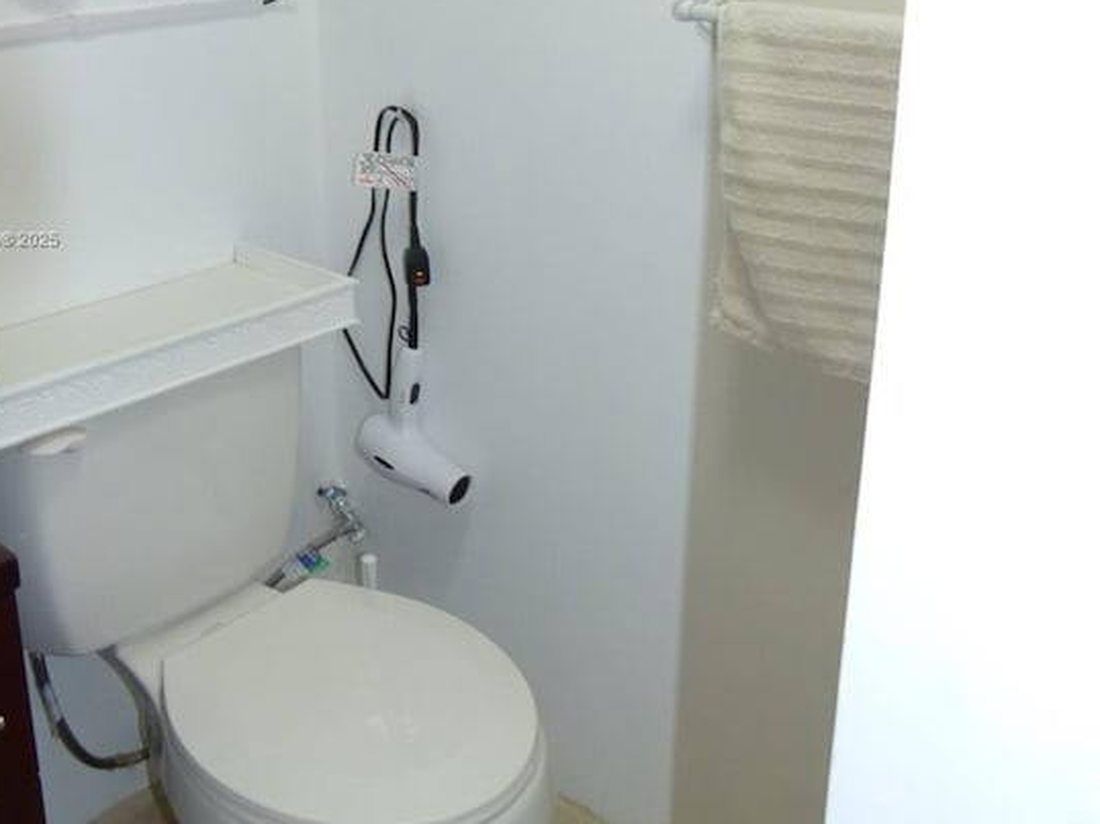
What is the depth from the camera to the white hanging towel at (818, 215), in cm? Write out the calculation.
Opposite edges: (819, 8), (795, 353)
True size parallel to the image plane ≈ 34.5 cm
Size in the image = sqrt((819 - 795)^2 + (353 - 8)^2) = 346 px
Focal length ≈ 1280 px
Distance from the camera = focal length * true size / size in the image = 1280 * 34.5 / 346 = 127.6 cm
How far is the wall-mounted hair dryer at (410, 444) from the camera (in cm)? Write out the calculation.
Opposite edges: (398, 347), (459, 503)
True size parallel to the image plane ≈ 24.0 cm
Size in the image = sqrt((459 - 398)^2 + (503 - 347)^2) = 168 px
Distance from the camera = focal length * true size / size in the image = 1280 * 24.0 / 168 = 182.9 cm
